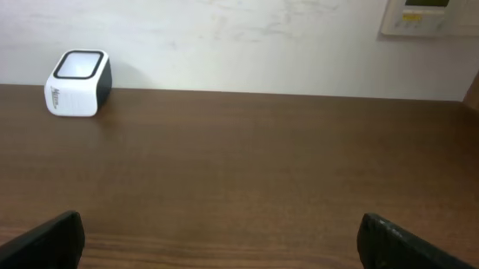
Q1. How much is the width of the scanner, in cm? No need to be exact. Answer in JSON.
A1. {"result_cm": 12}

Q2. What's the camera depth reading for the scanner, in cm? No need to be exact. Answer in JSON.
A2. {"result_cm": 49}

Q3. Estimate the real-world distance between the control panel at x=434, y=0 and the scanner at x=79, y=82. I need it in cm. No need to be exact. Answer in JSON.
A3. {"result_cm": 68}

